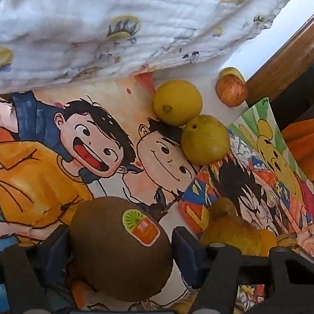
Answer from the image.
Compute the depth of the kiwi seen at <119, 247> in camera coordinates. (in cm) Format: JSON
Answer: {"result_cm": 12.7}
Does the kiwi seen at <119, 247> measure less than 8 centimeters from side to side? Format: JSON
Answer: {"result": true}
